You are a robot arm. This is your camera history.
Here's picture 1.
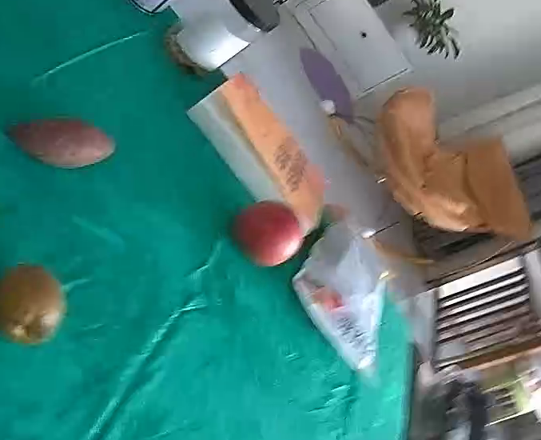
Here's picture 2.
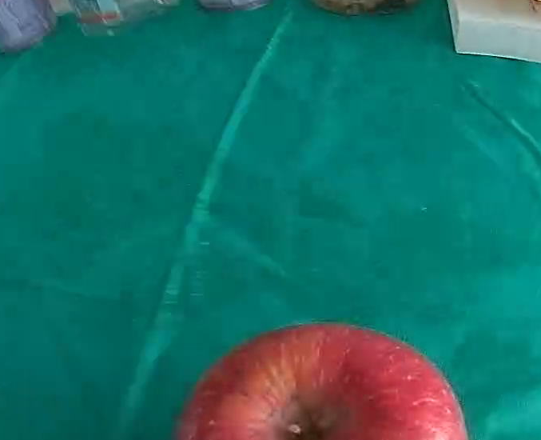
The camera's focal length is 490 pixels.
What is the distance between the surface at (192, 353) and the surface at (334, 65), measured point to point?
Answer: roughly 187 mm
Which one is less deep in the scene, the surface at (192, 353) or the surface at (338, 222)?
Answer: the surface at (192, 353)
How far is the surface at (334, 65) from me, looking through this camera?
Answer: roughly 275 mm
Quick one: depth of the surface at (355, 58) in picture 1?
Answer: roughly 2752 mm
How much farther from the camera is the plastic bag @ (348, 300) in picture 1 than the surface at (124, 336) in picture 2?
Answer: 406 mm
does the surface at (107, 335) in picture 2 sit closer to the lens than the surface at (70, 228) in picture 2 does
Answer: yes
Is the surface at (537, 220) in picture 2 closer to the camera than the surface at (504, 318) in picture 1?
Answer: yes
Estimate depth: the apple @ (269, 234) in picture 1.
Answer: roughly 498 mm
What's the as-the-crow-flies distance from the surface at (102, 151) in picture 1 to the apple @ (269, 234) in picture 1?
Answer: roughly 192 mm
